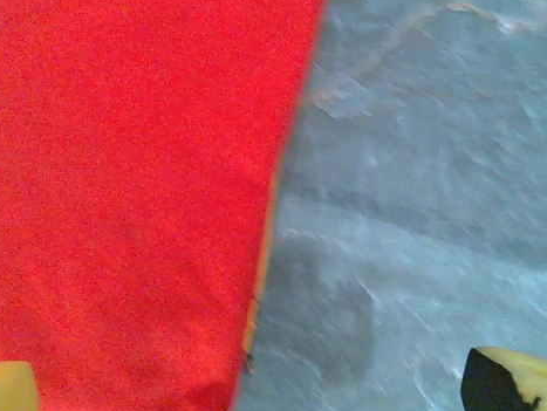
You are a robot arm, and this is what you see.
The camera sees point <102, 150> at a depth of 14.3 centimeters.
Of point <319, 276> and point <61, 213>, the more remote from the camera is point <319, 276>.
Between point <114, 271> and point <415, 404>, the one that lies farther from the camera is point <415, 404>.
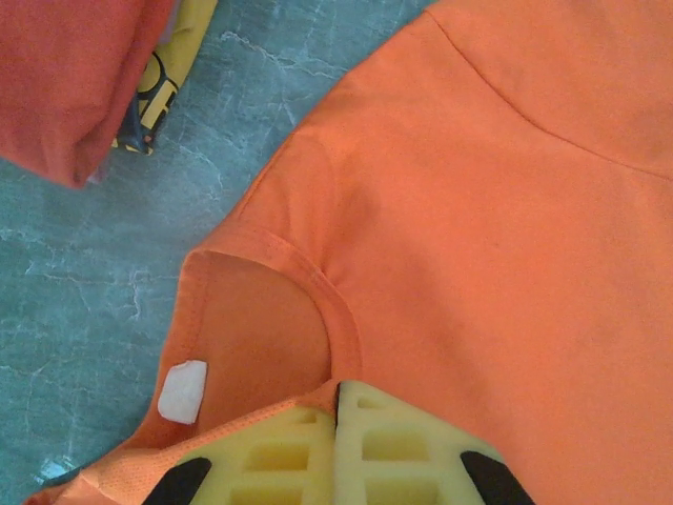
The camera sees point <500, 210> at a depth of 19.8 centimeters.
Of point <596, 249> and point <285, 468>, the more remote from the camera is point <596, 249>.
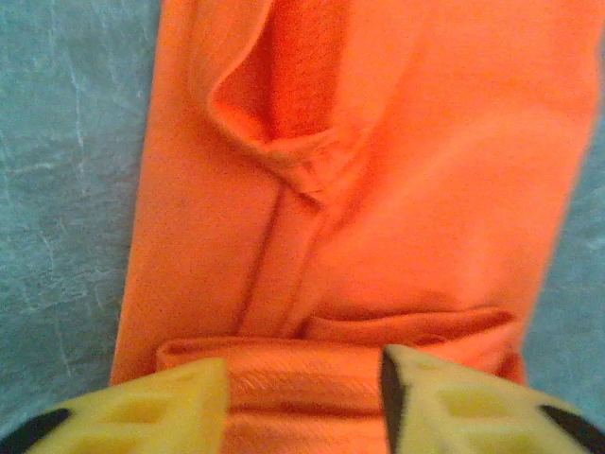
The camera sees point <425, 229> at a depth of 14.0 centimeters.
Of point <429, 26> and point <77, 241>, the more remote from the camera is point <429, 26>.
